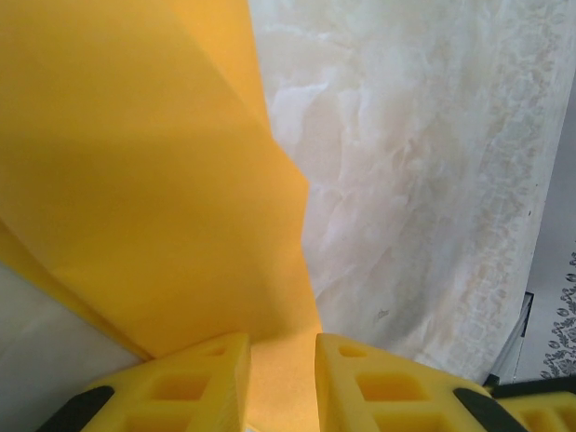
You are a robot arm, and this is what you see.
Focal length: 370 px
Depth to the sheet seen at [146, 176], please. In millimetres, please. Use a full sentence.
The sheet seen at [146, 176] appears at a camera distance of 63 millimeters.
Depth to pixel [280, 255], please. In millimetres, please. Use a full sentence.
The camera is separated from pixel [280, 255] by 92 millimeters.
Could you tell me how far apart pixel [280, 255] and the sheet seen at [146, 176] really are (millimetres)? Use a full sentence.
Going straight from pixel [280, 255] to the sheet seen at [146, 176] covers 41 millimeters.
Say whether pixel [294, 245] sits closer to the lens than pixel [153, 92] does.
No
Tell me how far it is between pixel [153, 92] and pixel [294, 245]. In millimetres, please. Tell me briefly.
Straight-line distance, pixel [153, 92] to pixel [294, 245]: 53 millimeters.
